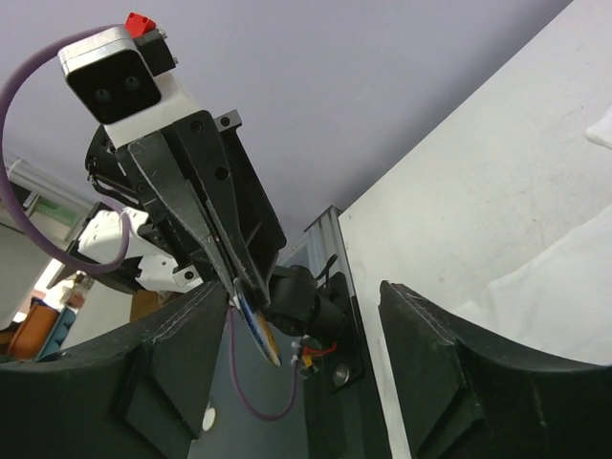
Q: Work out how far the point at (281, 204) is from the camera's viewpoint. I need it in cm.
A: 81.1
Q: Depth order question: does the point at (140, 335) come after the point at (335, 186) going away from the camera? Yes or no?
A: No
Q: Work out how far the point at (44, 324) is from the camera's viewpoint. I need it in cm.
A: 230.1
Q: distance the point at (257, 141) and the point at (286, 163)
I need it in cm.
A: 7.4
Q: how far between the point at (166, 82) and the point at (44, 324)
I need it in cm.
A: 265.8
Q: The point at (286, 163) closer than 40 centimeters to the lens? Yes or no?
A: No
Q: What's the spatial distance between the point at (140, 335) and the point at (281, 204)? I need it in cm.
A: 72.1
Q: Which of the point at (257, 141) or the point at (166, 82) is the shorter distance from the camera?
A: point at (166, 82)
